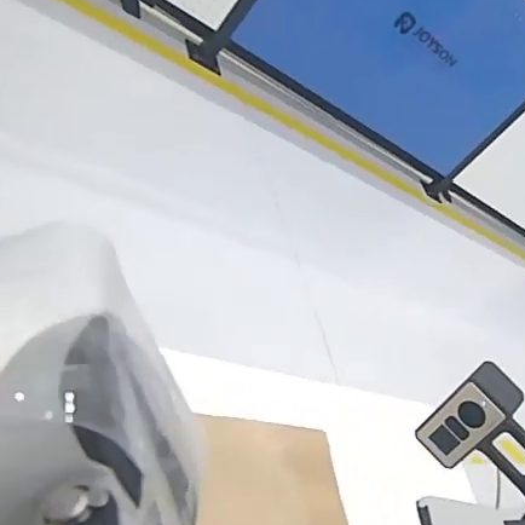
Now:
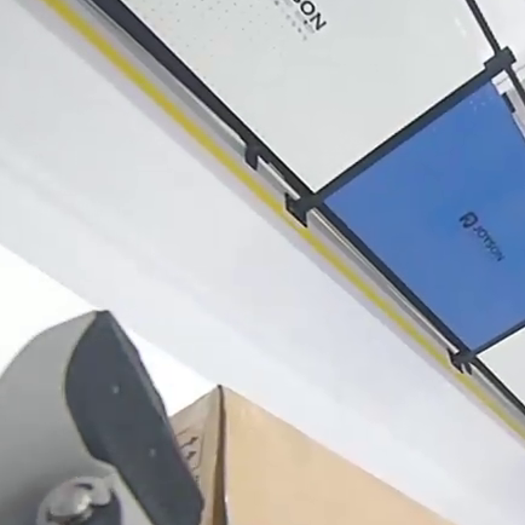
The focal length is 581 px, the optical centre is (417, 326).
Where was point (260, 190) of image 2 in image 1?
[152, 42]
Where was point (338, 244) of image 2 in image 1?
[262, 86]
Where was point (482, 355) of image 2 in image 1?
[457, 178]
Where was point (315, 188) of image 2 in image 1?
[215, 24]
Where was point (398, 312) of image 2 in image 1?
[355, 153]
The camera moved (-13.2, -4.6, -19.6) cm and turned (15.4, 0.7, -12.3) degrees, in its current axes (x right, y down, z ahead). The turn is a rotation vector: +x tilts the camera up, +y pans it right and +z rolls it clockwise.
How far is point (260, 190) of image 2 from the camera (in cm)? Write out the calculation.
Same point in image 1: (152, 42)
Lens distortion: too large to triangulate
Depth by eye ≈ 243.4 cm
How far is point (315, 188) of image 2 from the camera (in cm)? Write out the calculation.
Same point in image 1: (215, 24)
Lens distortion: too large to triangulate
Depth by eye ≈ 259.5 cm
